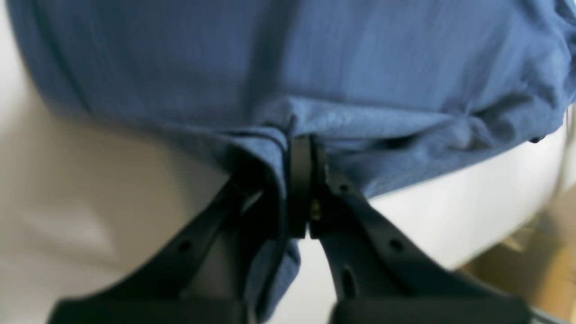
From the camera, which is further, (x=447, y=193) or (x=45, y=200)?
(x=447, y=193)

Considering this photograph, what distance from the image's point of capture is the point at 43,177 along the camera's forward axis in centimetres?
14.1

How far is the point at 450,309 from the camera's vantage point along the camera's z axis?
0.04m

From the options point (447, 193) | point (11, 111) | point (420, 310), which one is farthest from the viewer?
point (447, 193)

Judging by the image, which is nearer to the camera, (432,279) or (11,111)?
(432,279)

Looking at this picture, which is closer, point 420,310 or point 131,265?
point 420,310

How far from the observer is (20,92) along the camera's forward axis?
13.2 cm

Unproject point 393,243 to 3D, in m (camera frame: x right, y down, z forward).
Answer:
(0.027, 0.021, 0.065)

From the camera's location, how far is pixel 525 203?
0.991 feet

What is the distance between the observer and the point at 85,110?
133 millimetres

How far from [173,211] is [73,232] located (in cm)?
5.8

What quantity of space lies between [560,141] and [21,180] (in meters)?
0.53

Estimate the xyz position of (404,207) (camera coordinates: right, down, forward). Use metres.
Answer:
(0.106, 0.041, 0.232)

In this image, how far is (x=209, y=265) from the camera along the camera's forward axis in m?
0.06

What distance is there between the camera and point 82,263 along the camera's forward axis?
0.15 metres

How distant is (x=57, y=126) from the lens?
14.0 centimetres

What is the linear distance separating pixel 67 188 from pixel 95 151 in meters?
0.03

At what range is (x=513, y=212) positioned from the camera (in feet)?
0.97

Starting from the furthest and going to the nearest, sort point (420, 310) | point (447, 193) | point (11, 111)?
point (447, 193)
point (11, 111)
point (420, 310)

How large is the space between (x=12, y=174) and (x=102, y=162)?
0.147ft

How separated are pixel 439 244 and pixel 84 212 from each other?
1.000 feet

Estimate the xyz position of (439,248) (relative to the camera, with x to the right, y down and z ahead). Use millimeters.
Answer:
(154, 88, 255)

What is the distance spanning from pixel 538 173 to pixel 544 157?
2.2 cm
